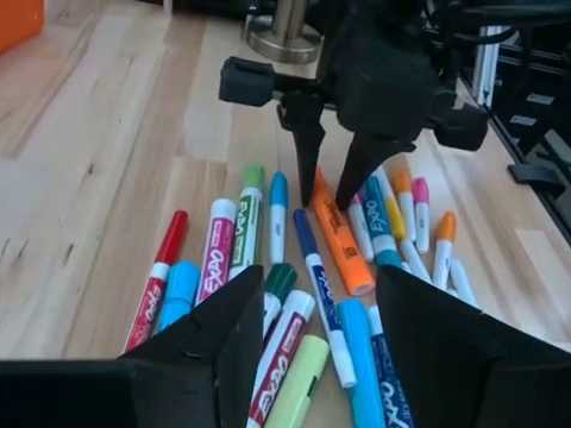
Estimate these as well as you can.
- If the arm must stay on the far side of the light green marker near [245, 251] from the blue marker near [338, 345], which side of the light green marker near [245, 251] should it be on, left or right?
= left
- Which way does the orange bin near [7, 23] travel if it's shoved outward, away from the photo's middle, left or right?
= left
